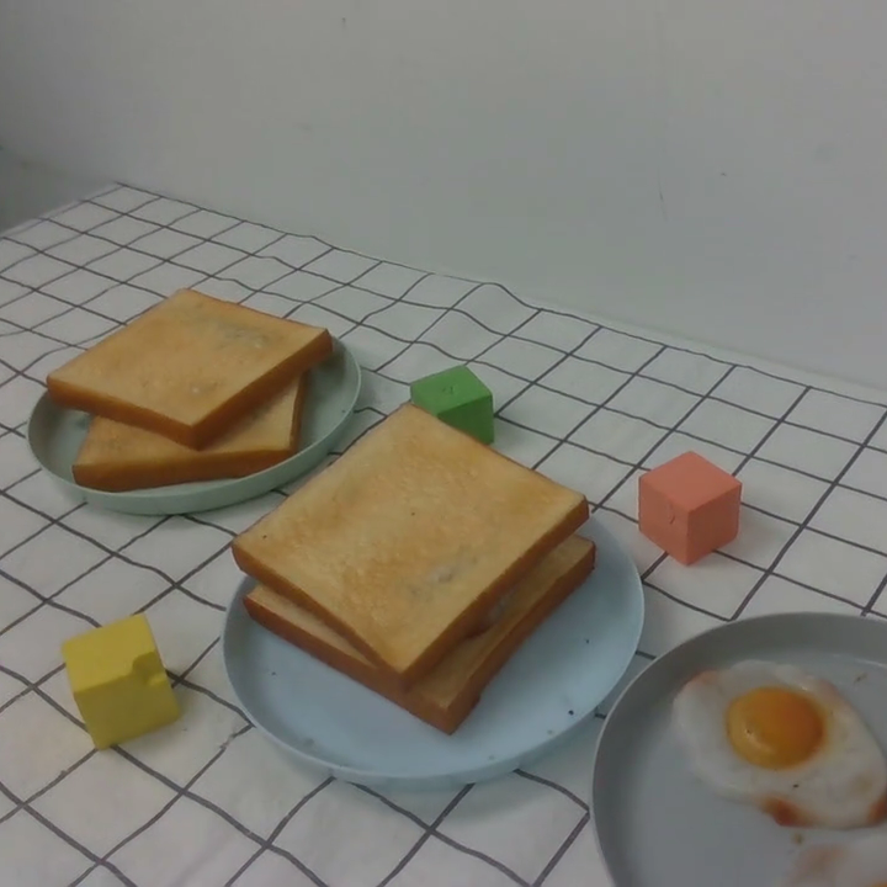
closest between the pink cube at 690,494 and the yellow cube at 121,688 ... yellow cube
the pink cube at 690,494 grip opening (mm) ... 54
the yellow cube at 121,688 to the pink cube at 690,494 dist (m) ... 0.266
